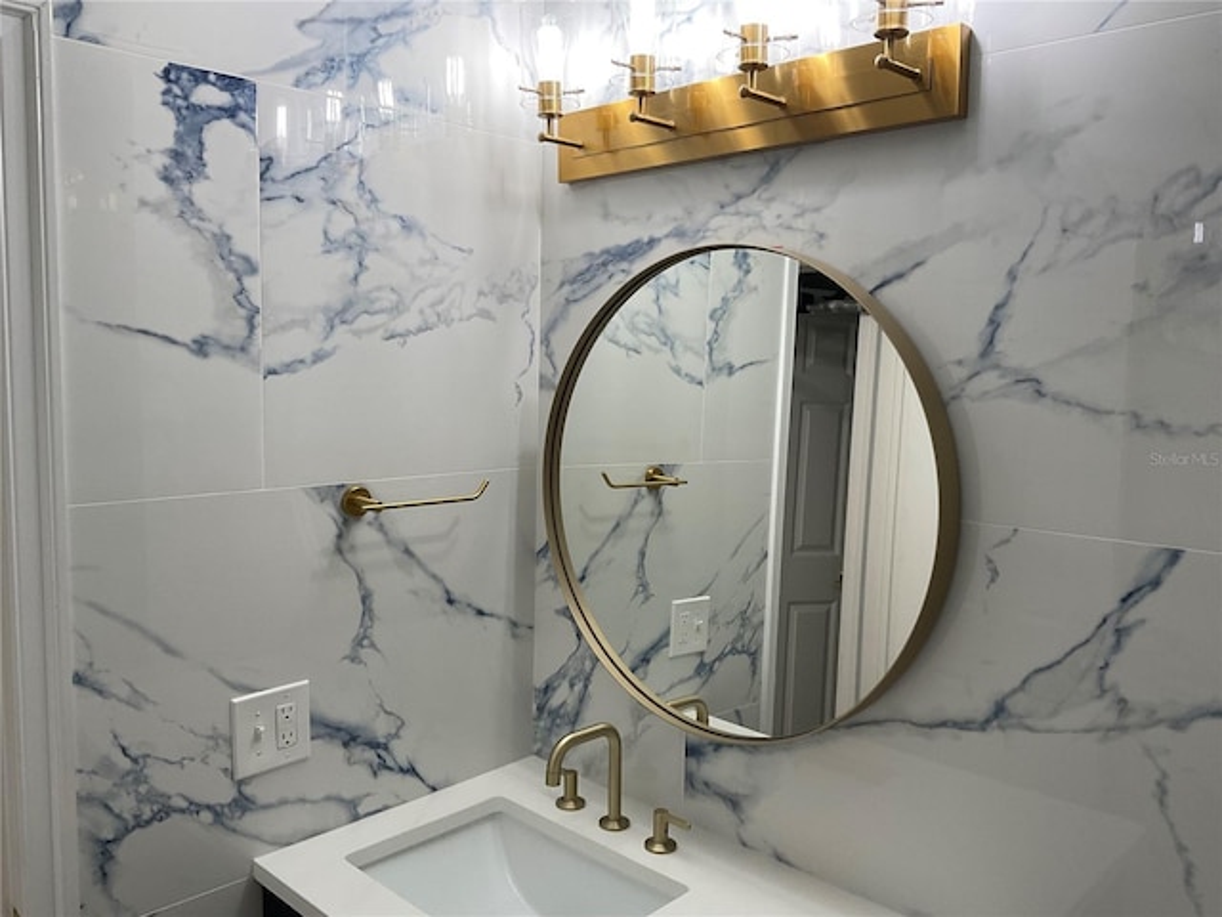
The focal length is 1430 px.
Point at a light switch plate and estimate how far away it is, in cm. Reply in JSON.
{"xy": [270, 728], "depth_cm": 192.6}
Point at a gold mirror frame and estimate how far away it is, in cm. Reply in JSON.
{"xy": [940, 465], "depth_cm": 170.8}
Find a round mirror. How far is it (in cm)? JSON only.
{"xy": [749, 493], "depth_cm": 192.5}
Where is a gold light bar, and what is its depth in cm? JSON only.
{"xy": [770, 127], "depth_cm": 185.7}
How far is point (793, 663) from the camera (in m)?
1.88
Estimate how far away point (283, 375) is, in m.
1.90
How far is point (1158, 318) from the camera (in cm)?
157.4
